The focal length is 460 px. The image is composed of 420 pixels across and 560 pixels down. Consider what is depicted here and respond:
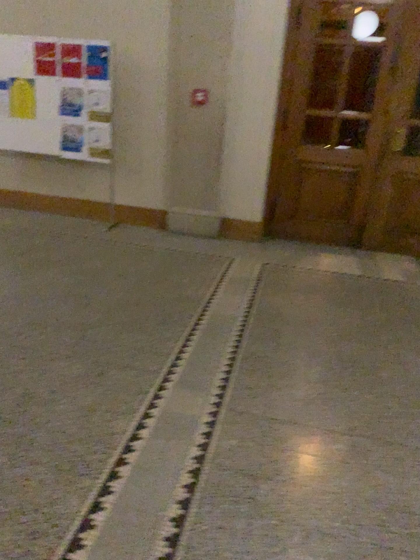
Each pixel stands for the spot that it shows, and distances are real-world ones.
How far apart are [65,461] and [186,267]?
2581 mm

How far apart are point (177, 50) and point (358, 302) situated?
10.2 feet

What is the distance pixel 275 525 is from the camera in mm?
1696

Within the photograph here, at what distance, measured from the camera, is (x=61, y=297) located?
341 cm

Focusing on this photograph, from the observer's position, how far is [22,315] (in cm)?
308

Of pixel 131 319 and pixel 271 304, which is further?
pixel 271 304

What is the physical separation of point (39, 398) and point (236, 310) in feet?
5.33

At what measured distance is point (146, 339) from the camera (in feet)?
9.64

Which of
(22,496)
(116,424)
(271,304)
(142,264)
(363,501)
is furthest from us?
(142,264)

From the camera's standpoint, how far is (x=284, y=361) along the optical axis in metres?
2.83

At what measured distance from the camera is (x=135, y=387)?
2.44m

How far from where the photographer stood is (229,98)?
193 inches

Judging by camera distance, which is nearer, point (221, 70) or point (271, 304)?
point (271, 304)

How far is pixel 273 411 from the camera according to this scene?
7.67 feet

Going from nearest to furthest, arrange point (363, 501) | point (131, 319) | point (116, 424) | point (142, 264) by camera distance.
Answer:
point (363, 501), point (116, 424), point (131, 319), point (142, 264)

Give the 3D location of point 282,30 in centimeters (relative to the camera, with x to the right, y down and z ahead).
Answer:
(73, -242, 461)

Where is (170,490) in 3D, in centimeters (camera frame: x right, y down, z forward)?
(-15, 84, 180)

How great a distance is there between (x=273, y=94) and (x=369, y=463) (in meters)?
3.91

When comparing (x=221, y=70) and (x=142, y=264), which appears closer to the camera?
(x=142, y=264)

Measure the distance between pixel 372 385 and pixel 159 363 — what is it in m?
1.23

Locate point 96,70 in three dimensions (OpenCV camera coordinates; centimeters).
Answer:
(-119, -214, 487)

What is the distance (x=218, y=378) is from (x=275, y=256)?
250 cm

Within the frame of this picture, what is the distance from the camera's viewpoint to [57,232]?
4.92 metres
